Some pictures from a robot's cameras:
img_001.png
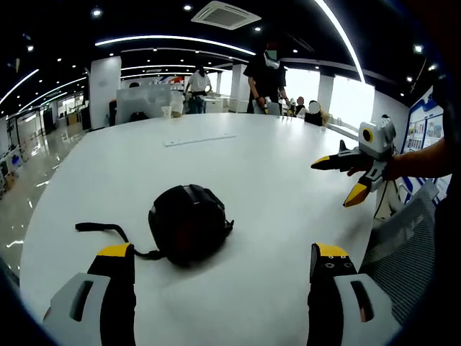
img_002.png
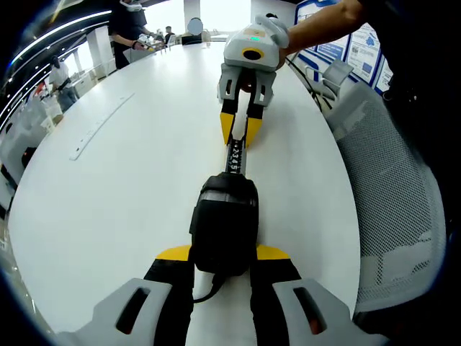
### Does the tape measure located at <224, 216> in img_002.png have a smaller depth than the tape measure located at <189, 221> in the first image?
Yes.

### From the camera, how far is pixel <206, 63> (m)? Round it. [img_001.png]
About 5.4 m.

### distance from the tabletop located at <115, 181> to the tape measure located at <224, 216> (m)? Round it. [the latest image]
About 0.2 m.

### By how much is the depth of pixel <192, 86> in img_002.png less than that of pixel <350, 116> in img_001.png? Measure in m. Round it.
3.2 m.

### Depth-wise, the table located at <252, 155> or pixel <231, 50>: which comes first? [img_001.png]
The table located at <252, 155>.

